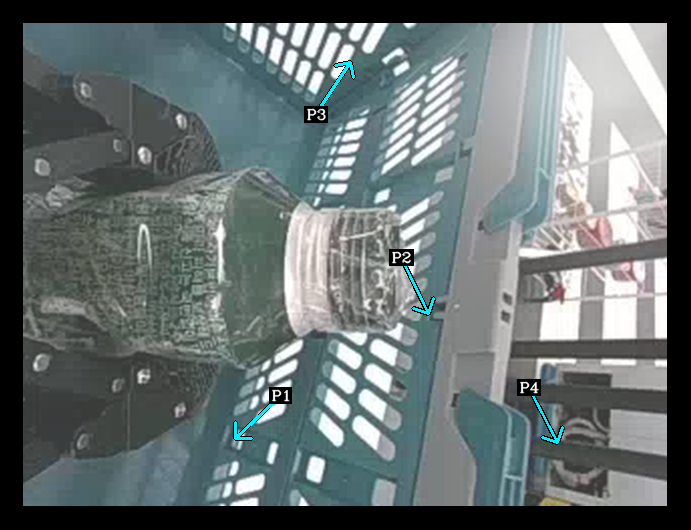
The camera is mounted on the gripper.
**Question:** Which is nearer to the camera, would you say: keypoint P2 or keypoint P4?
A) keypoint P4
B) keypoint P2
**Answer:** B

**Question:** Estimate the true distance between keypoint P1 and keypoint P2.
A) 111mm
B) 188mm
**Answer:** B

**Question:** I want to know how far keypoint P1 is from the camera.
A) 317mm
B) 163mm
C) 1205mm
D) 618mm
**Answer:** A

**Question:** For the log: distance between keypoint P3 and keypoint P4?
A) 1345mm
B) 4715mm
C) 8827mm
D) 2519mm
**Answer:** A

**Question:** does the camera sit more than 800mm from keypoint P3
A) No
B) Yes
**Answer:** A

